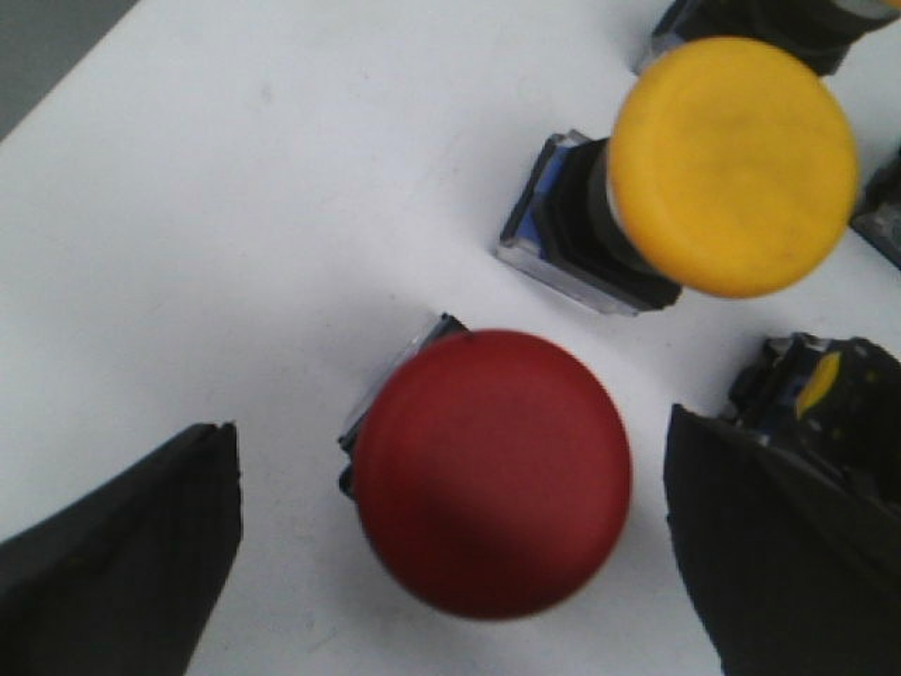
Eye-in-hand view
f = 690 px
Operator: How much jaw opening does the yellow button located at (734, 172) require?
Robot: 3.7 cm.
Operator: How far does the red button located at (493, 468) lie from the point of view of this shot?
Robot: 9.3 cm.
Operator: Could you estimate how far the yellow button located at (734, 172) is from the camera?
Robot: 10.1 cm.
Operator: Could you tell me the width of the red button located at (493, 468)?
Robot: 3.8 cm.
